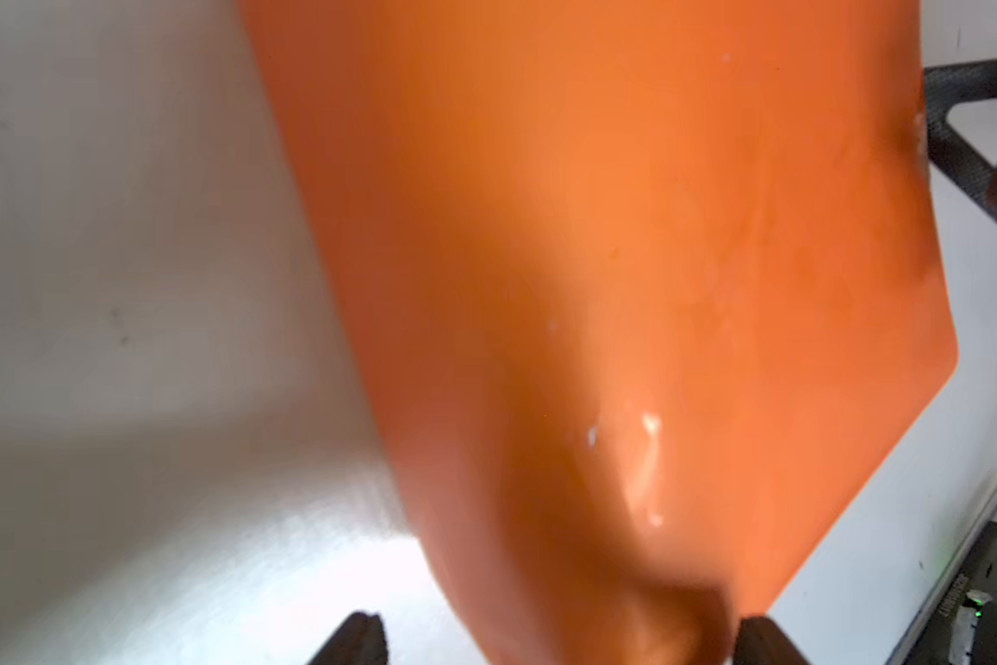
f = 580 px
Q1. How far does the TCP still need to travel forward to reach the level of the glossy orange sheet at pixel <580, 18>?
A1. roughly 0.7 inches

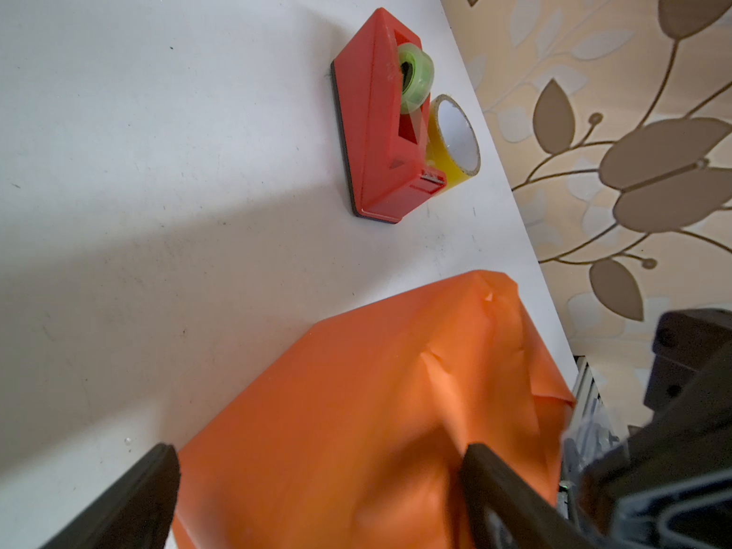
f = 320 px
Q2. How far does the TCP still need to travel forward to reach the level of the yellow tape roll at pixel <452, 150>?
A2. roughly 11.7 inches

